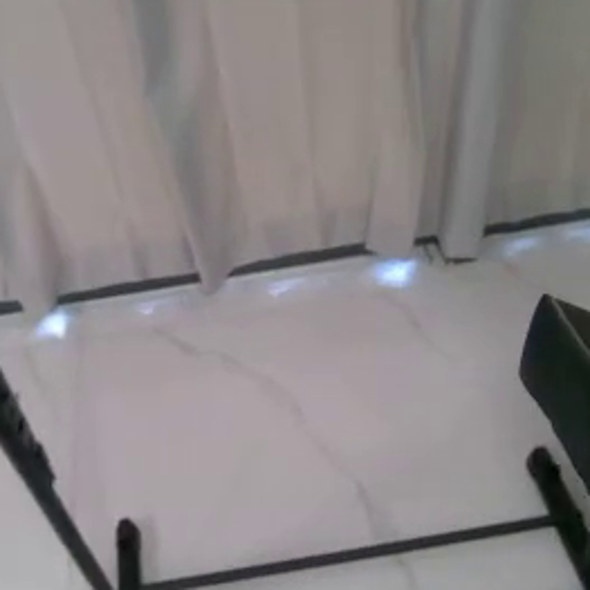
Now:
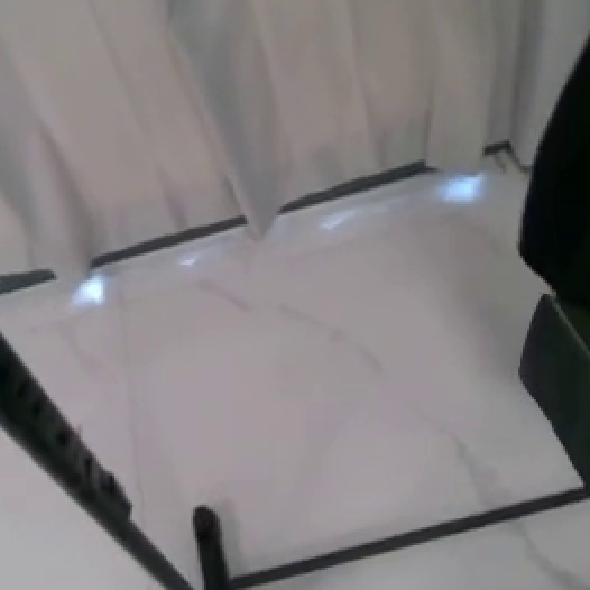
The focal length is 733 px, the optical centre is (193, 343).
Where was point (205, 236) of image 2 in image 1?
[163, 288]
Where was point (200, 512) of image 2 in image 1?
[124, 524]
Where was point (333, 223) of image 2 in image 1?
[279, 290]
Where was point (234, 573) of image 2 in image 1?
[147, 580]
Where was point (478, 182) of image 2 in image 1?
[409, 268]
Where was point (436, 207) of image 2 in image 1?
[370, 286]
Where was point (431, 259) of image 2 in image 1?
[359, 327]
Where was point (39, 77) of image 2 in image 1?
[32, 129]
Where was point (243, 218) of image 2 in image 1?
[197, 276]
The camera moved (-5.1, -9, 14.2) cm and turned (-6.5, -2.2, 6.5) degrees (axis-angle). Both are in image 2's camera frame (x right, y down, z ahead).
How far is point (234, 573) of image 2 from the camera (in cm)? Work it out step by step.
Same point in image 1: (147, 580)
Lens distortion: small
Corrected for the turn = (147, 580) rotated by (6.5, 2.2, -6.5) degrees = (198, 493)
Disparity in y = 493 − 573 = -80 px
Pixels from centre = 493 − 343 = 150 px
Depth = (focal length × move down − pixels from centre × move ahead) / disparity = (733 × (-9) − 150 × 14.2) / (-80) = (-6597 − 2130) / (-80) = -8727 / (-80) = 109.1 cm
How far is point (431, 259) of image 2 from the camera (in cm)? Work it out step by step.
Same point in image 1: (359, 327)
Lens distortion: small
Corrected for the turn = (359, 327) rotated by (6.5, 2.2, -6.5) degrees = (383, 222)
Disparity in x = 383 − 431 = -48 px
Pixels from centre = 383 − 193 = 190 px
Depth = (focal length × move right − pixels from centre × move ahead) / disparity = (733 × (-5.1) − 190 × 14.2) / (-48) = (-3738.3 − 2698) / (-48) = -6436.3 / (-48) = 134.1 cm
